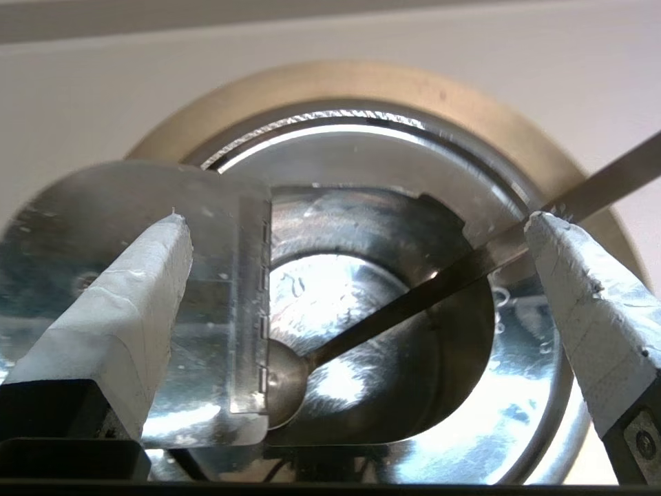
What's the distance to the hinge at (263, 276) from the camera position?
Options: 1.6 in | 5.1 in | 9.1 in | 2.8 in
9.1 in
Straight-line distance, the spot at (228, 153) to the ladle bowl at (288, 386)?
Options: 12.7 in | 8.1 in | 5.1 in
5.1 in
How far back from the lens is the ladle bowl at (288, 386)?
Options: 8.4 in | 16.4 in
8.4 in
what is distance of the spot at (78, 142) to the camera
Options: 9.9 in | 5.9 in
9.9 in
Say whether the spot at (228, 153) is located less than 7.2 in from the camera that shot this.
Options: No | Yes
No
